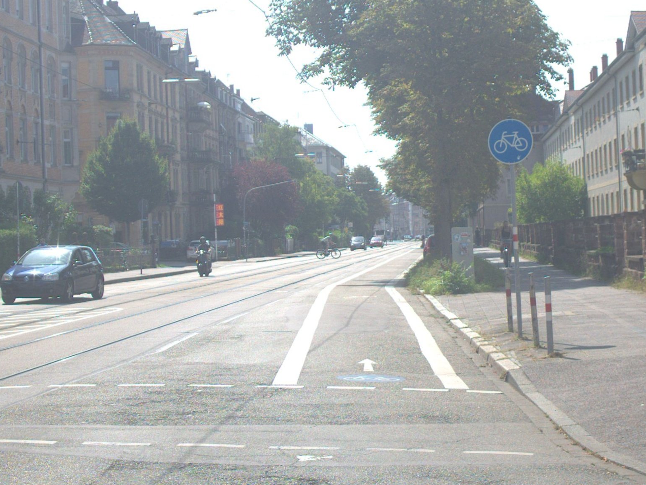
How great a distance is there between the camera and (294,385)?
14769 mm

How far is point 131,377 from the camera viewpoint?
51.4 feet

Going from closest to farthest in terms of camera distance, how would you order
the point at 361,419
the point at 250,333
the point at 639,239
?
the point at 361,419 → the point at 250,333 → the point at 639,239

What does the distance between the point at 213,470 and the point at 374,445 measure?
58.8 inches

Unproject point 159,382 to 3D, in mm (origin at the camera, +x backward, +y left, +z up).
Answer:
(-15097, 1718, -1452)

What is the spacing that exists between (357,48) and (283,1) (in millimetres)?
4753

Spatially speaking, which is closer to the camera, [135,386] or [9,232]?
[135,386]

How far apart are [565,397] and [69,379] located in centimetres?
551

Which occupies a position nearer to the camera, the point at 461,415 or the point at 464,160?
the point at 461,415

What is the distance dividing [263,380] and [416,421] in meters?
3.44

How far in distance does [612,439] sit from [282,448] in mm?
2559

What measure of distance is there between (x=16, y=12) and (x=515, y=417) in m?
64.8

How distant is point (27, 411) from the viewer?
12856 millimetres

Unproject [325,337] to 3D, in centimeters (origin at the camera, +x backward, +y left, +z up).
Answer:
(-2098, -4, -136)

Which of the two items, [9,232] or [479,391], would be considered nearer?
[479,391]

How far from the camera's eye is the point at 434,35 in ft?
132

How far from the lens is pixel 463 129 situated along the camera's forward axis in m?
40.0

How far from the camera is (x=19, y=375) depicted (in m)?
16.6

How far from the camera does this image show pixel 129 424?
11882 millimetres

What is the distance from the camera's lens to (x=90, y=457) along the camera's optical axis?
33.3ft

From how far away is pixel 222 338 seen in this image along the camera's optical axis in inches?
830

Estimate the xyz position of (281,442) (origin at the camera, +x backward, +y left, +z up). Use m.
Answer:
(-10.88, 0.32, -1.50)

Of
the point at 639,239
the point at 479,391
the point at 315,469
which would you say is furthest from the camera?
the point at 639,239
